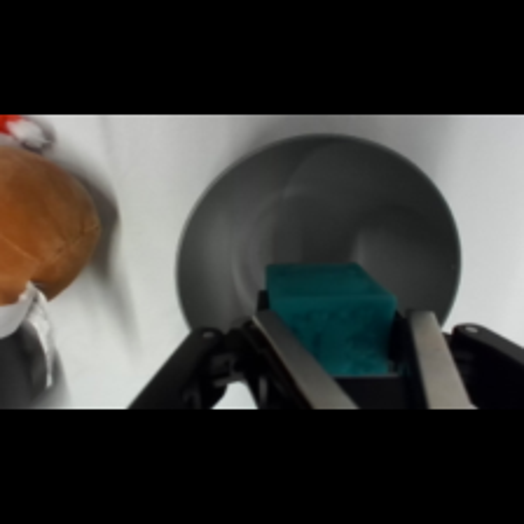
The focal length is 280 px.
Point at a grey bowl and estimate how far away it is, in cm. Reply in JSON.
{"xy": [235, 235], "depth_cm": 21.5}
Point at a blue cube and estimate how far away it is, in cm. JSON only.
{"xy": [333, 319], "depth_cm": 11.9}
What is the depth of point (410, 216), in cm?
18.6
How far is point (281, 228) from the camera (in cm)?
21.6
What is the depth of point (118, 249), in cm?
22.6
